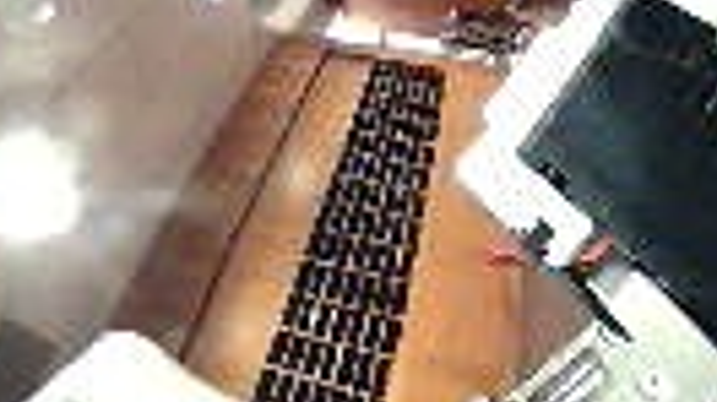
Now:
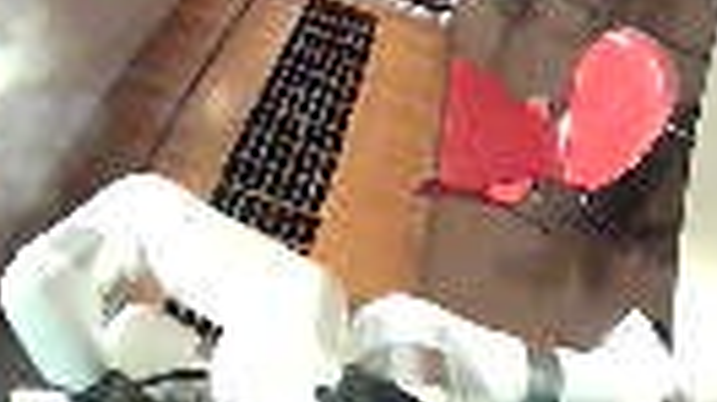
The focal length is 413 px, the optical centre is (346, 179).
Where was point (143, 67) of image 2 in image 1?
[220, 153]
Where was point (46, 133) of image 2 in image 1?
[129, 224]
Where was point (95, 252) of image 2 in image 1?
out of view
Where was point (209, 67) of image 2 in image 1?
[284, 145]
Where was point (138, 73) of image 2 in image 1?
[216, 159]
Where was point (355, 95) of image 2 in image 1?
[431, 152]
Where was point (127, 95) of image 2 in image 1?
[207, 181]
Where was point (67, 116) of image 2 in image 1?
[149, 207]
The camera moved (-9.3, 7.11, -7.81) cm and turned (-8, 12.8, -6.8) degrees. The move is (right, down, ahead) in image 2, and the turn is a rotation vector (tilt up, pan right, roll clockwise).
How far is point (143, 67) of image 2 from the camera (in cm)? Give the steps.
In image 1: (220, 153)
Lens distortion: too large to triangulate
Depth by eye ≈ 359.5 cm
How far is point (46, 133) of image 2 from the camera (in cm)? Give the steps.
In image 1: (129, 224)
Lens distortion: too large to triangulate
Depth by eye ≈ 272.1 cm
